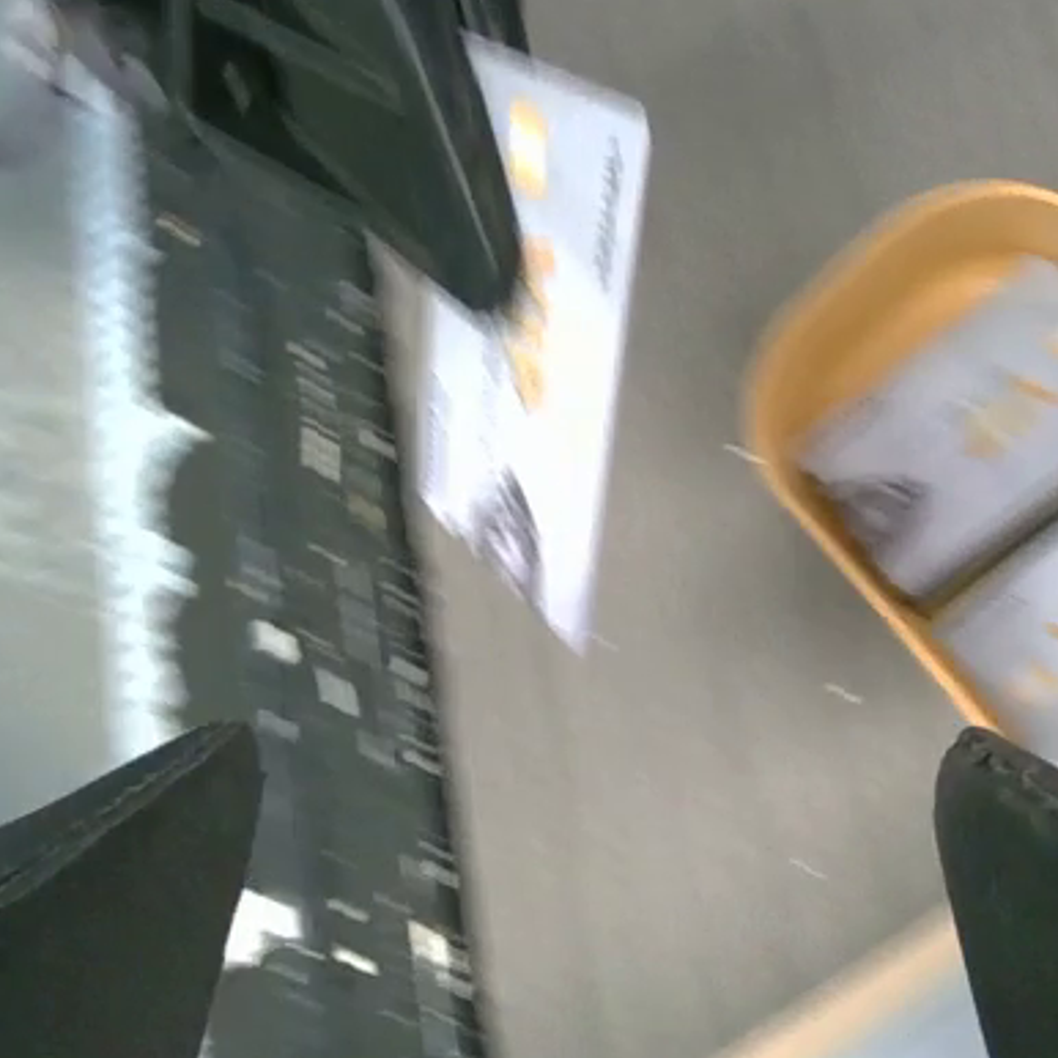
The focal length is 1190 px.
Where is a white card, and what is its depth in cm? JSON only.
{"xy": [524, 368], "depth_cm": 18.6}
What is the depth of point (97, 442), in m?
0.476
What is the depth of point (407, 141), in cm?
18.5
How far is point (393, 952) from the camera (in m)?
0.380
